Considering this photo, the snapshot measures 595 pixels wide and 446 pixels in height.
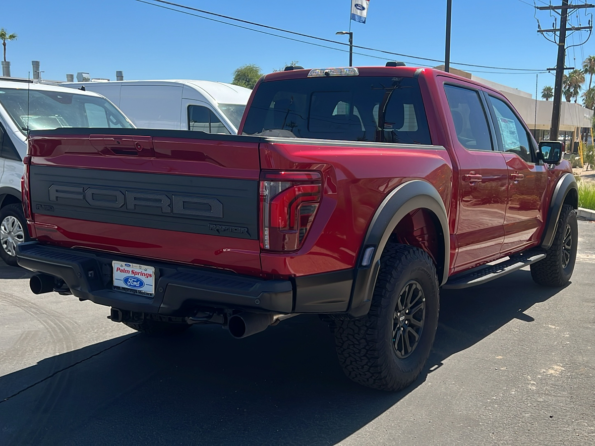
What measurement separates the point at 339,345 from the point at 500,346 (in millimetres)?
1839

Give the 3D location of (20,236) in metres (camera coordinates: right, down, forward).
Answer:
(-3.07, 0.15, 7.16)

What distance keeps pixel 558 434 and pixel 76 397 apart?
282cm

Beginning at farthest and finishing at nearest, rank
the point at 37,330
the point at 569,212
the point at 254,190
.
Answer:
the point at 569,212 > the point at 37,330 > the point at 254,190

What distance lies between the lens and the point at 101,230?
12.2 ft

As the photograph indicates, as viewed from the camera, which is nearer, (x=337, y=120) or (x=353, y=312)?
(x=353, y=312)

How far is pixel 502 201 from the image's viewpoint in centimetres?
533

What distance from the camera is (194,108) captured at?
11.5m

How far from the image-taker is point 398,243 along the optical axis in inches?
164

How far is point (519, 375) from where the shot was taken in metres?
4.34

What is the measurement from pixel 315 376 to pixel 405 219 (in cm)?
121

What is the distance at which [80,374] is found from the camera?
426cm

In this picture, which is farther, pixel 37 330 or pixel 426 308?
pixel 37 330

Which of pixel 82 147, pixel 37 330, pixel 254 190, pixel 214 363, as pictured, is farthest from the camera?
pixel 37 330

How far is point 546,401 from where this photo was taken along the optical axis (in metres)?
3.91

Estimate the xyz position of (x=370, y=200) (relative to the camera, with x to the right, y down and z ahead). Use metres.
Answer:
(0.41, -0.13, 3.57)

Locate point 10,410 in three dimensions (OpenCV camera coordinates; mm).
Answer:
(-1637, 1068, 3692)

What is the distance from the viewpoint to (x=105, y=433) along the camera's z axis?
11.1ft

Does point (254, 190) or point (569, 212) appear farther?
point (569, 212)

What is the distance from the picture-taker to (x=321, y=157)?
10.6 feet

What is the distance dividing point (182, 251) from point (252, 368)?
4.23 ft

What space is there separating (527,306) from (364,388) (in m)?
2.88

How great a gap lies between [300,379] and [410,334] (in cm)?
78
